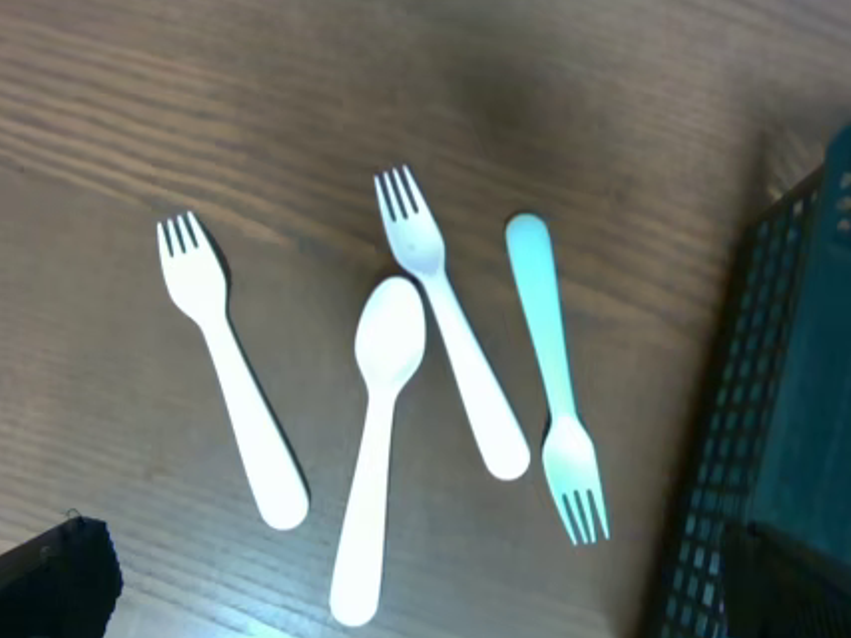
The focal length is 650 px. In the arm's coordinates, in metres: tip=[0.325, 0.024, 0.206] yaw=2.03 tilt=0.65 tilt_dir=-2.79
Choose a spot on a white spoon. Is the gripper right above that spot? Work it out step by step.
White spoon: at (391, 325)
Spot straight below the gripper: (370, 481)
Gap right in the image ≈ 0.009 m
Gap up in the image ≈ 0.072 m
Image right, in the arm's axes = (cos(yaw), sin(yaw)) = (cos(2.03), sin(2.03)) = (-0.443, 0.896)
Image up, in the arm's axes = (-sin(yaw), cos(yaw)) = (-0.896, -0.443)
Move = gap right × image right + gap up × image up = 0.009 × (-0.443, 0.896) + 0.072 × (-0.896, -0.443) = (-0.068, -0.024) m
Target = tip + move = (0.325, 0.024) + (-0.068, -0.024) = (0.257, 0.000) m
Length of the move = √((-0.068)² + (-0.024)²) = 0.072 m
Lined up (within 0.02 m)? 0.072 ≥ 0.02, so no
